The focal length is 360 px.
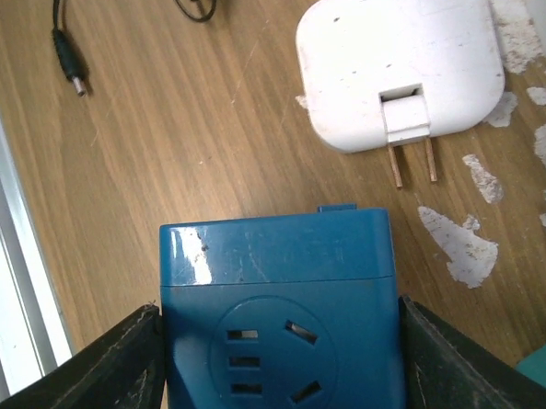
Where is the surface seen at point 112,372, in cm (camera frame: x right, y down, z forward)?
(-2.9, 3.1, 6.6)

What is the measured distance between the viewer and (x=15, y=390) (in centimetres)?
17.1

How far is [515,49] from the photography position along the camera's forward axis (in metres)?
0.128

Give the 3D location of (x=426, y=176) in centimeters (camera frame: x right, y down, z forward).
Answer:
(5.8, -1.1, 13.3)

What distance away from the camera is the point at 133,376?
0.066 metres

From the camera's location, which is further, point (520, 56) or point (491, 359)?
point (520, 56)

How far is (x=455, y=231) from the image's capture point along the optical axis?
0.427 ft

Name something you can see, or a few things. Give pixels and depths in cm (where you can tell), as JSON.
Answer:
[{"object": "white two-pin plug adapter", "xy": [398, 62], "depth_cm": 12.2}, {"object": "black cable jack", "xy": [66, 62]}, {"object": "blue cube socket adapter", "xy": [278, 301], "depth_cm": 8.6}]

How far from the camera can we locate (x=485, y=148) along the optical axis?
12.9 cm

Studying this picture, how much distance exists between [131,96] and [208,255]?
10.7 cm

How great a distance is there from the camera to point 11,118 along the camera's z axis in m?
0.178

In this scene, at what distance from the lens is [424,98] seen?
0.121 meters

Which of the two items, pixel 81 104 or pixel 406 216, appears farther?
pixel 81 104

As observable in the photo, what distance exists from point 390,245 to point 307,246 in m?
0.020

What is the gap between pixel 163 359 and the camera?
0.266 ft

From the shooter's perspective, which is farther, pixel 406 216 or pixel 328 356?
pixel 406 216

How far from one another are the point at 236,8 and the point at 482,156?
116 mm
